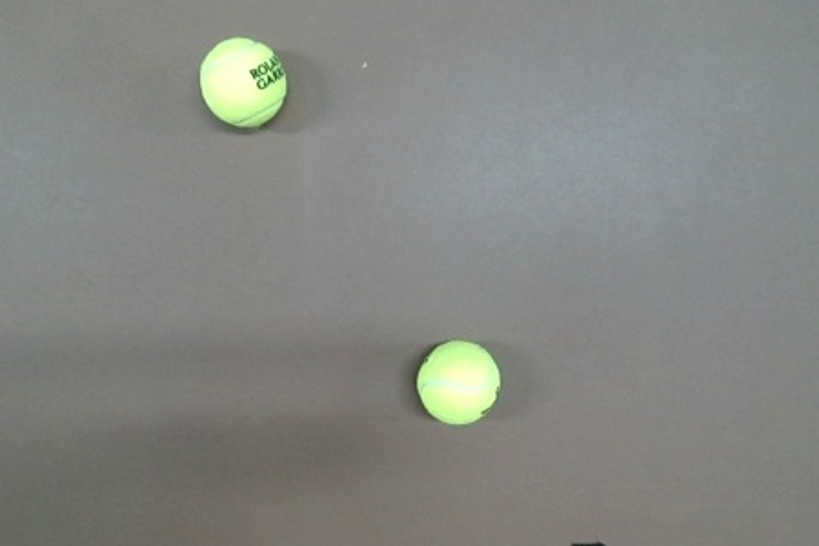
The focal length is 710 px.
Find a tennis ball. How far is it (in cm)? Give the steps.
Location: (242, 71)
Endpoints: (243, 39), (243, 126)
Size in pixels = 126 - 39 = 87 px
Actual size ≈ 6.6 cm
Depth = focal length × actual size / size in pixels = 710 × 6.6 / 87 = 53.9 cm
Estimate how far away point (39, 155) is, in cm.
61.2
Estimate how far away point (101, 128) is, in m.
0.608
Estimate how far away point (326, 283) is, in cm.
61.4
